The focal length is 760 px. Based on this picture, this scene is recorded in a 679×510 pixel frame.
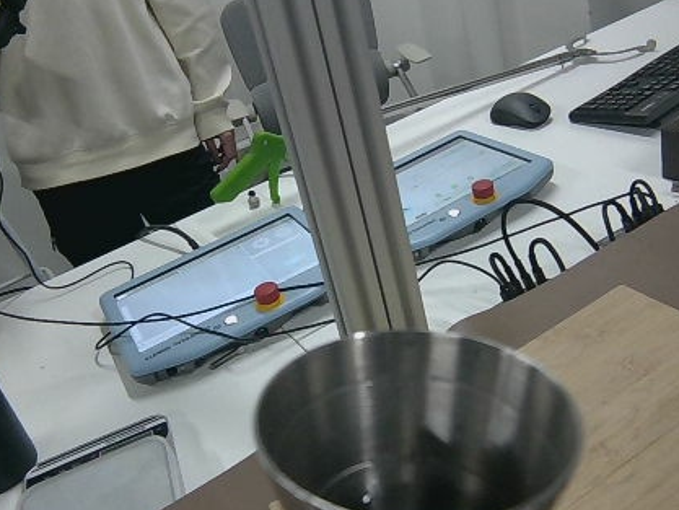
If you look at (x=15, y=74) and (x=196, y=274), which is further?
(x=15, y=74)

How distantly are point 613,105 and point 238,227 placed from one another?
569 millimetres

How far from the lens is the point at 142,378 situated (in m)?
0.859

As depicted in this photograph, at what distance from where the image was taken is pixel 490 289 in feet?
2.719

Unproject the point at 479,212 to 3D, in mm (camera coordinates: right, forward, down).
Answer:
(173, 933, -52)

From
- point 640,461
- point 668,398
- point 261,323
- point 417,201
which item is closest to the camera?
point 640,461

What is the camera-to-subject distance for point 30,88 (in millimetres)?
1305

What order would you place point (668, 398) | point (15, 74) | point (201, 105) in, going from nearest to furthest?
point (668, 398) → point (15, 74) → point (201, 105)

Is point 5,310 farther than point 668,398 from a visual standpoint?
Yes

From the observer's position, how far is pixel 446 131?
1.229 meters

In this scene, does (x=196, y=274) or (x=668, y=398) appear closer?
(x=668, y=398)

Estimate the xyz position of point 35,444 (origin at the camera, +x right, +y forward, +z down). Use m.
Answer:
(-0.335, 0.840, 0.208)

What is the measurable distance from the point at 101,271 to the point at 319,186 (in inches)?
30.43

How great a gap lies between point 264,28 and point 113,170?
1030 millimetres

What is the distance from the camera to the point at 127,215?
4.796ft

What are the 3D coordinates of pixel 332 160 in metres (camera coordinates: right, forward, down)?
(-0.004, 0.467, -0.058)

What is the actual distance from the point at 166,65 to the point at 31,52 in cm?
23.0

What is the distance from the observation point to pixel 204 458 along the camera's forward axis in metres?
0.743

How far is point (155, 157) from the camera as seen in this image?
55.47 inches

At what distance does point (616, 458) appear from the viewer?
1.496ft

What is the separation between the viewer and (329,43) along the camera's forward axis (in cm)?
43.4

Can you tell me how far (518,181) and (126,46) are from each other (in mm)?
752

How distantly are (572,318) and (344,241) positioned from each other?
0.200 m
